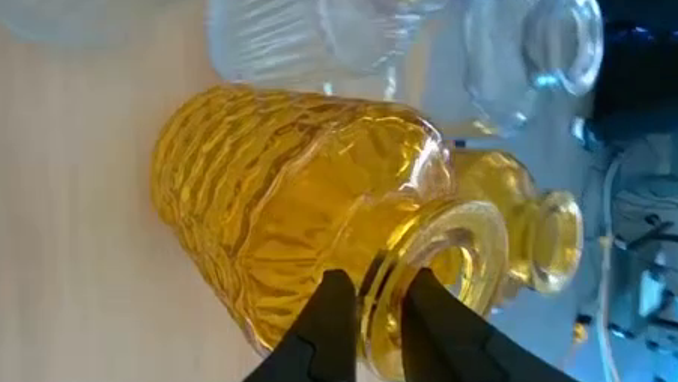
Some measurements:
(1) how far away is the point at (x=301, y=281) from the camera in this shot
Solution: ~11.3cm
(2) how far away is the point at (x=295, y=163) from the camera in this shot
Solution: ~12.0cm
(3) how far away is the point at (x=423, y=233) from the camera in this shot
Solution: ~10.3cm
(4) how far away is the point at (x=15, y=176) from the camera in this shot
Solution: ~14.0cm
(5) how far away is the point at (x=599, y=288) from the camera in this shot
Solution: ~203.6cm
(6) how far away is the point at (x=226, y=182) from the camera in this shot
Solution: ~13.3cm
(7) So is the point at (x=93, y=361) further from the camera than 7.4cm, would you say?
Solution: yes
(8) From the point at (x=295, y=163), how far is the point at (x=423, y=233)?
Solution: ~3.7cm
